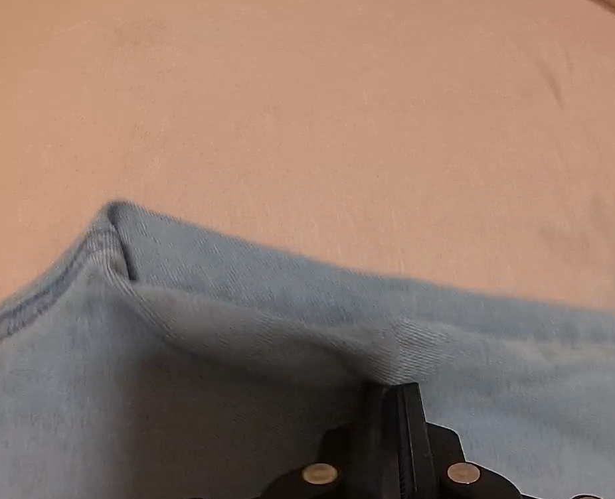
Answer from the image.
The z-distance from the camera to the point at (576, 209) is 0.160 metres.
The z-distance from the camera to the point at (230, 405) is 0.104 metres.
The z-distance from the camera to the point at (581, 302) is 0.134 metres.
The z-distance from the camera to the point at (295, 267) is 0.122 metres.
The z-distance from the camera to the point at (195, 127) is 0.153 metres.
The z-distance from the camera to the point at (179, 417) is 0.100 metres.
